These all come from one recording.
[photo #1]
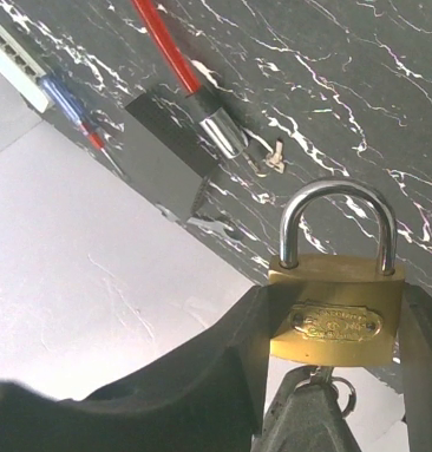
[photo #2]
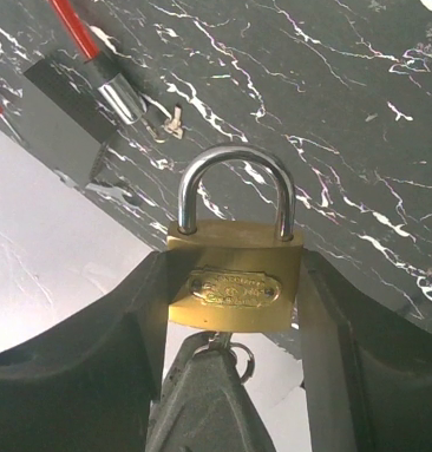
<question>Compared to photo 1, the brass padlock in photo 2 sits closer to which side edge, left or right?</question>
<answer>left</answer>
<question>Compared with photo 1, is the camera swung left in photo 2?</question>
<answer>no</answer>
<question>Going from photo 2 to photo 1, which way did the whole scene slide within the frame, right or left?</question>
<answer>right</answer>
